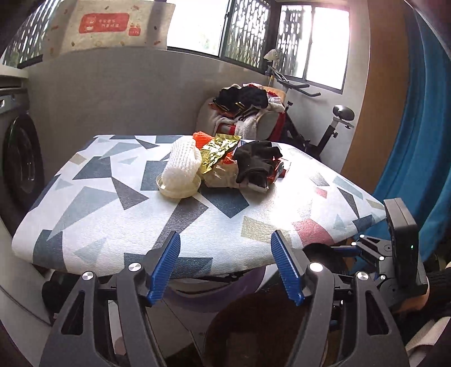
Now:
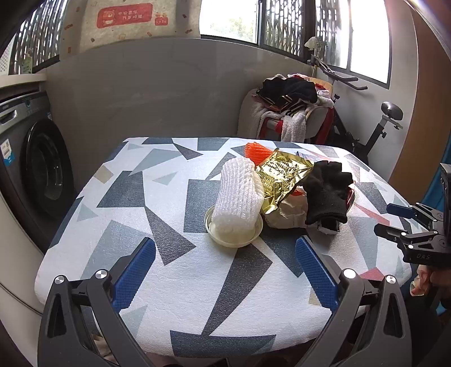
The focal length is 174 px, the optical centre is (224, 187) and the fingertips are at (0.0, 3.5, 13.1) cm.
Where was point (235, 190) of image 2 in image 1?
[178, 154]
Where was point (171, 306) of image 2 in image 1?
[126, 235]
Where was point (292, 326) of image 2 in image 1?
[227, 252]
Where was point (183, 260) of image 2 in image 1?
[138, 207]
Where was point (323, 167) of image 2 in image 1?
[253, 144]
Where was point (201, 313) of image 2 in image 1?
[150, 239]
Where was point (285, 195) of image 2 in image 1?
[217, 160]
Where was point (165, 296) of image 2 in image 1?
[122, 229]
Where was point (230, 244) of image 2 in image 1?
[174, 194]
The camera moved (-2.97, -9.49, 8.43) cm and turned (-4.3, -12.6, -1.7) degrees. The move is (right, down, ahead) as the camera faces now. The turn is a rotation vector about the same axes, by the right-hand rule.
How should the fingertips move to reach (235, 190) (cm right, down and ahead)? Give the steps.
Match in image 1: (178, 154)
Lens distortion: small
With the camera's turn undone = (178, 154) rotated by (4.3, 12.6, 1.7) degrees = (218, 141)
Disparity in y = 141 - 190 = -49 px
Pixels from centre = 141 - 187 = -46 px
Depth = (focal length · move down - pixels from centre · move ahead) / disparity = (174 · (-9.49) - (-46) · 8.43) / (-49) = (-1651.26 - (-387.78)) / (-49) = -1263.48 / (-49) = 25.8 cm
Right of the camera = (x - centre x) · depth / focal length = (235 - 224) · 25.8 / 174 = 1.6 cm
Down from the camera = (y - centre y) · depth / focal length = (190 - 187) · 25.8 / 174 = 0.4 cm
From the fingertips = (right, down, depth) - fingertips = (1.6, 0.4, 25.8) - (0.0, 3.5, 13.1) = (1.6, -3.1, 12.7) cm
Between the fingers? no
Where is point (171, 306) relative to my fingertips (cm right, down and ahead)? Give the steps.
Match in image 1: (126, 235)
Lens distortion: too large to triangulate
Depth ≈ 16.9 cm
Right of the camera ≈ -6.5 cm
Down from the camera ≈ 14.4 cm
From the fingertips = (right, down, depth) - fingertips = (-6.5, 14.4, 16.9) - (0.0, 3.5, 13.1) = (-6.5, 10.9, 3.8) cm
Between the fingers? no
